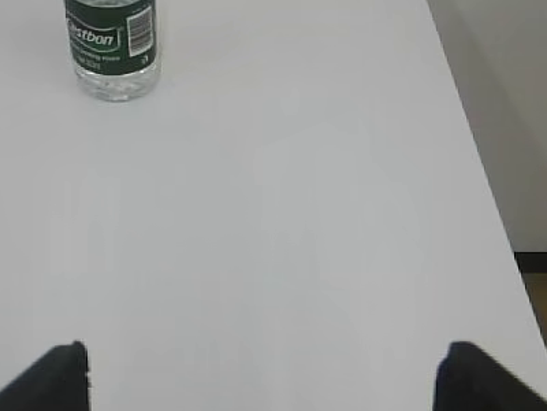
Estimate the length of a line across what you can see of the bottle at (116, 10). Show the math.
Physical span ≈ 5.4 cm
Edge pixels: (64, 13), (156, 8)
Span in the image = √((156 - 64)² + (13 - 8)²) = 92 px
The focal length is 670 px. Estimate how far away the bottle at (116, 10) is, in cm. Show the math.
Distance = focal length · physical span / span in the image = 670 · 5.4 / 92 = 39.3 cm
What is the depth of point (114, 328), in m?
0.352
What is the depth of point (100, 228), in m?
0.390
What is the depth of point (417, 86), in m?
0.495
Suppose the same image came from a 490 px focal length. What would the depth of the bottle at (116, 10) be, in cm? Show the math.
Distance = focal length · physical span / span in the image = 490 · 5.4 / 92 = 28.8 cm
